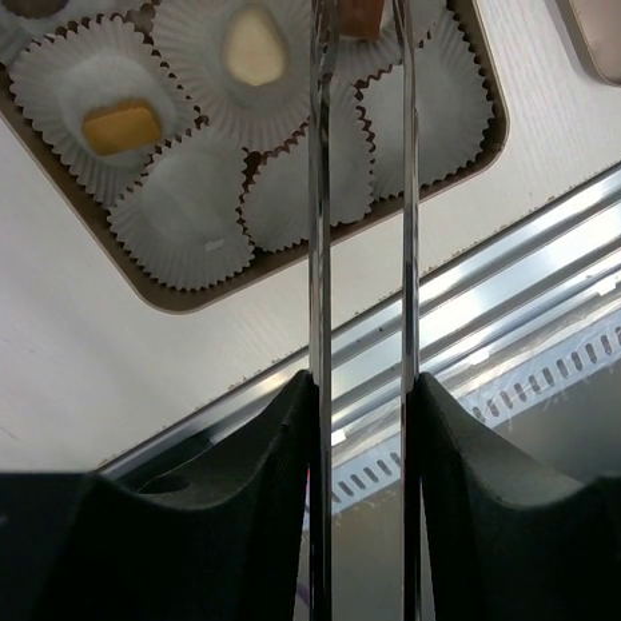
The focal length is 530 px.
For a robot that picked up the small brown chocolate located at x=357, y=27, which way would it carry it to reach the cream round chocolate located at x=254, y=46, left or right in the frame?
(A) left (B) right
A
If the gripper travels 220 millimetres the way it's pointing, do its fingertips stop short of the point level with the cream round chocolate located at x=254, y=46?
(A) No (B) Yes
A
